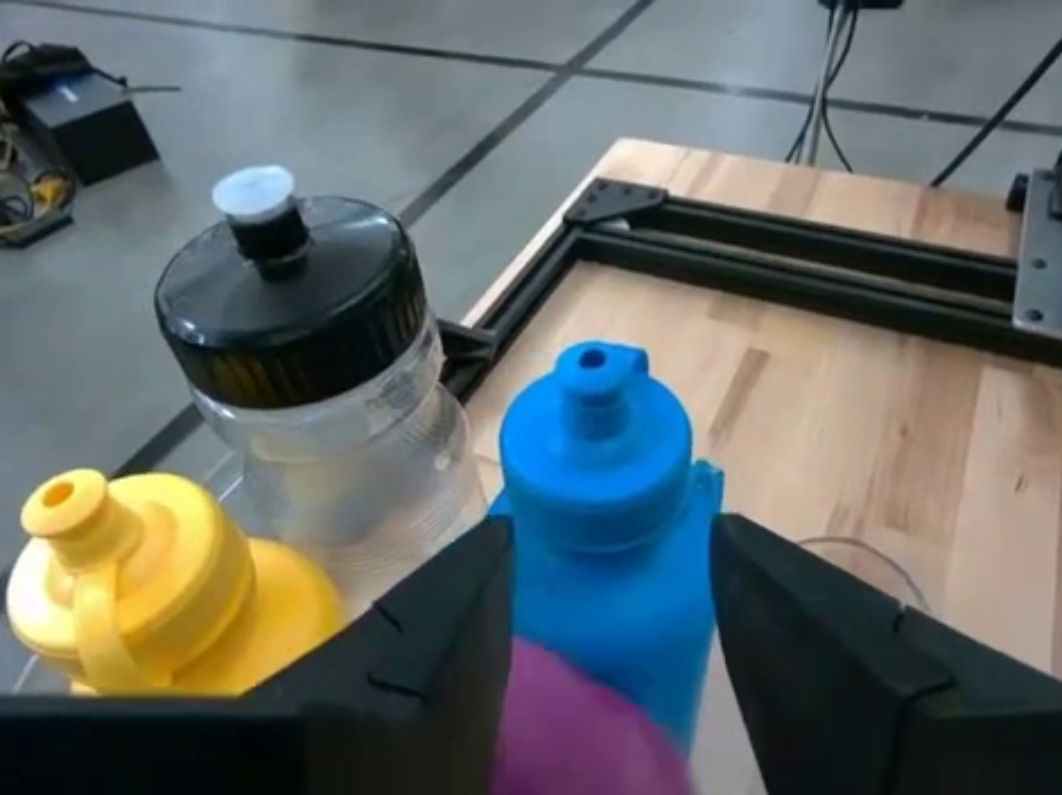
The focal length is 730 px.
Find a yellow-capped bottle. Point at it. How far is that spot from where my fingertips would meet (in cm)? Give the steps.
Where the fingertips would meet: at (618, 541), depth ≈ 11.0 cm
Yellow-capped bottle: at (127, 588), depth ≈ 15.1 cm
Ahead = object depth - fingertip depth = 15.1 - 11.0 = 4.1 cm
Right of the fingertips ≈ -9.8 cm
Down from the fingertips ≈ 1.7 cm
Distance = √(ahead² + right² + down²) = √(4.1² + (-9.8)² + 1.7²) = 10.8 cm
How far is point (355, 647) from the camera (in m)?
0.07
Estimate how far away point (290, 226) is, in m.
0.17
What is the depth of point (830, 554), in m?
0.35
